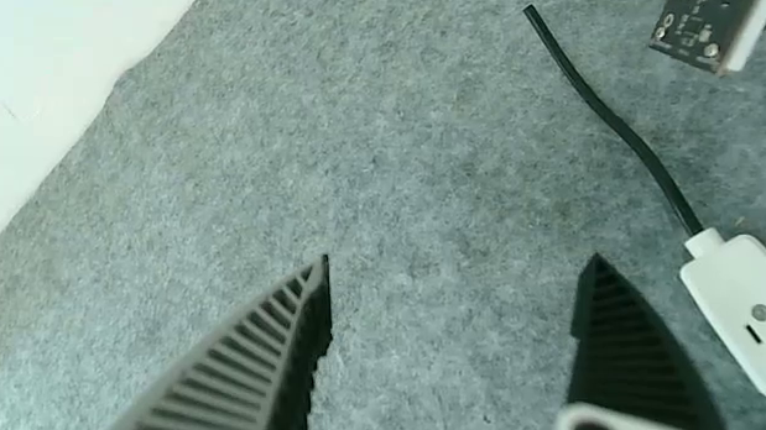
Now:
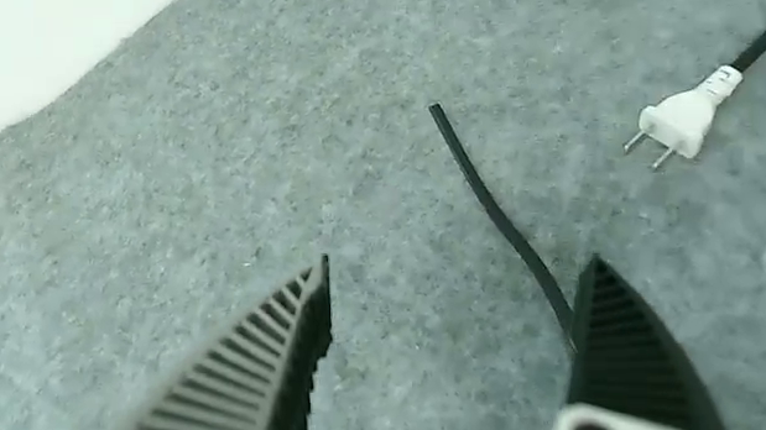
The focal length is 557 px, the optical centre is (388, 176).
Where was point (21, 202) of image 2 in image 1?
[154, 136]
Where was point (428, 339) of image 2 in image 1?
[541, 218]
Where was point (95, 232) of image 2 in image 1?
[226, 156]
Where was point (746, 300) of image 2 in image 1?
out of view
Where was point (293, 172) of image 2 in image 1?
[397, 85]
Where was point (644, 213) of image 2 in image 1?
[741, 88]
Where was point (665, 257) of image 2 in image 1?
[761, 127]
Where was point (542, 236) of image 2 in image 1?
[641, 119]
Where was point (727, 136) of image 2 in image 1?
out of view
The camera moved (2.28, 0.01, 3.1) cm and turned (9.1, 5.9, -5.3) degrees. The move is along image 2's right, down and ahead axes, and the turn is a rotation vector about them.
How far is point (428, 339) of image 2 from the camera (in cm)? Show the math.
Same point in image 1: (541, 218)
Lens distortion: small
With the camera's turn undone = (541, 218) rotated by (-9.1, -5.9, 5.3) degrees = (475, 318)
Shift in x = 475 − 428 = 47 px
Pixels from centre = 475 − 388 = 87 px
Depth = (focal length × move right − pixels from centre × move ahead) ÷ shift = (557 × 2.28 − 87 × 3.1) ÷ 47 = (1269.96 − 269.7) ÷ 47 = 1000.26 ÷ 47 = 21.3 cm
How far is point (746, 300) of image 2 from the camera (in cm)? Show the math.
Same point in image 1: out of view, so can't triangulate
Estimated depth ≈ 18.5 cm
